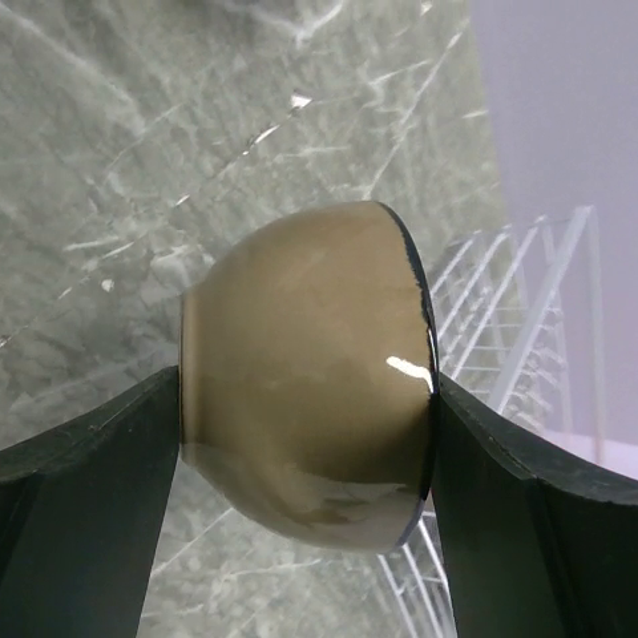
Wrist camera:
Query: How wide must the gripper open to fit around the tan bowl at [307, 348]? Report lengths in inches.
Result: 2.5 in
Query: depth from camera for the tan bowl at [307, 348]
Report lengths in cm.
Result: 12.4 cm from the camera.
